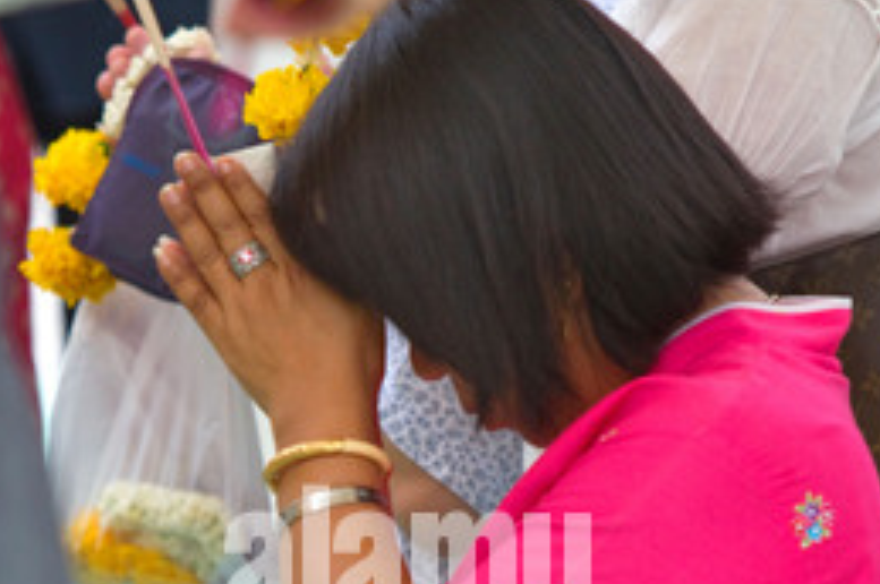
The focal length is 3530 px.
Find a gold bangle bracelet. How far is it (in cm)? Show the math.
Pixel: (324, 453)
Edges: (263, 470), (385, 453)
Span in the image = √((385 − 263)² + (470 − 453)²) = 123 px
Physical span ≈ 6.4 cm
Distance from the camera = focal length × physical span / span in the image = 3530 × 6.4 / 123 = 183.7 cm
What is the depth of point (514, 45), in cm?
182.6
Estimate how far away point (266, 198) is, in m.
1.87
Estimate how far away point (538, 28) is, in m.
1.83
